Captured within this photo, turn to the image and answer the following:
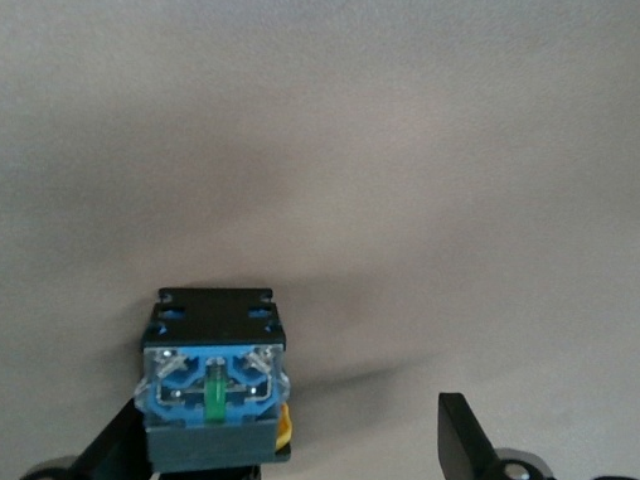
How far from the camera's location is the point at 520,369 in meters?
0.179

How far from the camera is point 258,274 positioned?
0.143m

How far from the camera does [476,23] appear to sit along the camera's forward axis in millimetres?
126

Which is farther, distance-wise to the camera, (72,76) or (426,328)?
(426,328)

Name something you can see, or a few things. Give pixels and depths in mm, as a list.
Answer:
- yellow-capped button (214,386): 123 mm

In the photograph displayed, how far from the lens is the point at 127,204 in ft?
0.419

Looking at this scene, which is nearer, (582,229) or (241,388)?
(241,388)

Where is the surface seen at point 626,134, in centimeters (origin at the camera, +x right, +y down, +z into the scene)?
(9.6, -3.3, 14.8)

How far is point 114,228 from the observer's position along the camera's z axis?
0.425 feet

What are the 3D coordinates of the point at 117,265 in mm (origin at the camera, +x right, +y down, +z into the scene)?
(-55, 7, 134)

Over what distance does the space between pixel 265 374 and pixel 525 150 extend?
9.9 cm

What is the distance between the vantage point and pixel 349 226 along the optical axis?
142 millimetres

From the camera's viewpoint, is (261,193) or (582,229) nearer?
(261,193)

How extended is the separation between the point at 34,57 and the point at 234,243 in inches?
2.57

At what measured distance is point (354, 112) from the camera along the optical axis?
0.129 m

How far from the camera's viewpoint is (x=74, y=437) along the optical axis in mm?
153

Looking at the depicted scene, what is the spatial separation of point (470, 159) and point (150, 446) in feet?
0.379

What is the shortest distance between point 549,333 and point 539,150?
0.229ft
